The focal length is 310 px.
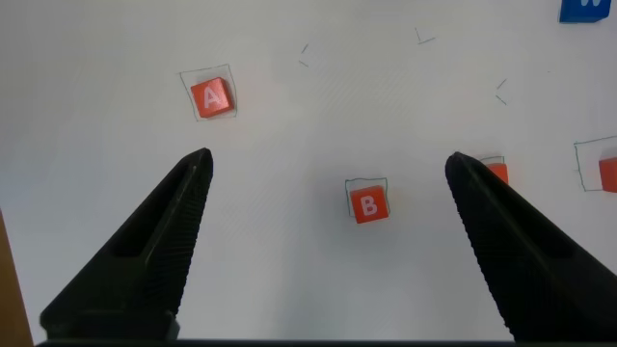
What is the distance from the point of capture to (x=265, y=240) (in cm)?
31.1

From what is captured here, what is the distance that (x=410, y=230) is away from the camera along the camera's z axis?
0.992 ft

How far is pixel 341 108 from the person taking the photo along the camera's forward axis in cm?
29.4

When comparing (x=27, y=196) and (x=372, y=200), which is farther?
(x=27, y=196)

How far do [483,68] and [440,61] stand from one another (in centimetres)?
4.0

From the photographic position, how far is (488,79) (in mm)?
284

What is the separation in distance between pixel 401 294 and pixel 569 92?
0.801 ft

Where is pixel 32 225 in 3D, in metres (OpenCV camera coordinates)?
(-0.283, 0.055, 0.322)

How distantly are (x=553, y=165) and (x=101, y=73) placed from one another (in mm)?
442

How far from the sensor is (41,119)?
12.25 inches

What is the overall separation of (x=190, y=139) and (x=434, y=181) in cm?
23.9

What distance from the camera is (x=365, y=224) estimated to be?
0.304m

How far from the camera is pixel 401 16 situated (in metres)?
0.282

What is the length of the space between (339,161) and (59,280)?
0.320 meters

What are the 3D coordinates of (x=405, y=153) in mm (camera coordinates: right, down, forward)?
(98, -18, 295)

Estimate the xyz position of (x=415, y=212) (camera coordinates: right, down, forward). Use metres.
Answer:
(0.110, 0.039, 0.300)

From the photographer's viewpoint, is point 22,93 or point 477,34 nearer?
point 477,34

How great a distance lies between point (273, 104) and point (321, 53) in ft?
0.214

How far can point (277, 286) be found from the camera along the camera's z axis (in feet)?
1.031

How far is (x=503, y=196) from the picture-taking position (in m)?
0.094
